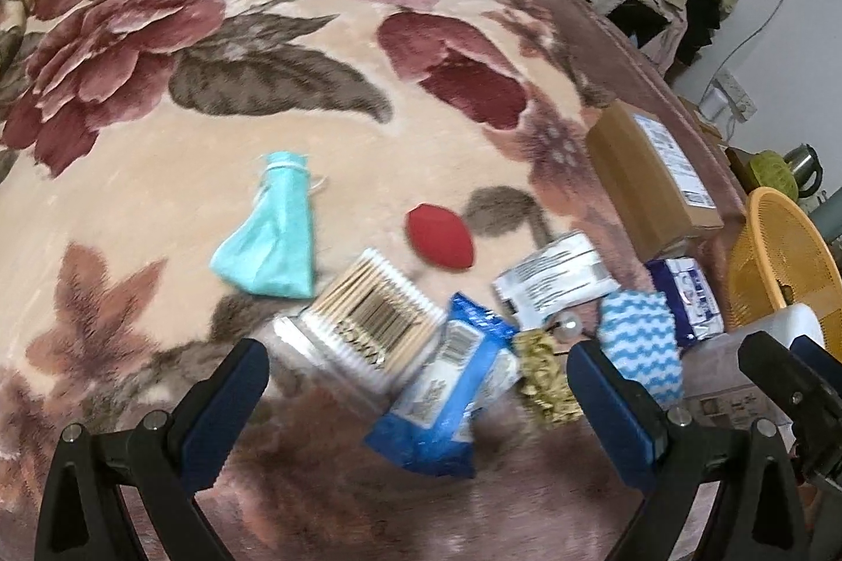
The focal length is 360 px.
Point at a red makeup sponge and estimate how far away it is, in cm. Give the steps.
Pixel: (440, 238)
Edge pixels: (405, 226), (473, 245)
Apparent span = sqrt((473 - 405)^2 + (245 - 226)^2) = 71 px
Physical span ≈ 5.1 cm
Depth = focal length * physical span / apparent span = 360 * 5.1 / 71 = 25.9 cm
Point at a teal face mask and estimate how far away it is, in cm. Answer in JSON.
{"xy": [269, 256], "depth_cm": 19.9}
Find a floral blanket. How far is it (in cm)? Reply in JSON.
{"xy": [226, 38], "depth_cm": 36.9}
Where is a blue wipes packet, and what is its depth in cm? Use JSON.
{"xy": [424, 435], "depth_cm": 18.4}
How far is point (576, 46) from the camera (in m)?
0.508
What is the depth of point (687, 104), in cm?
121.2
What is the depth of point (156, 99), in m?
0.318
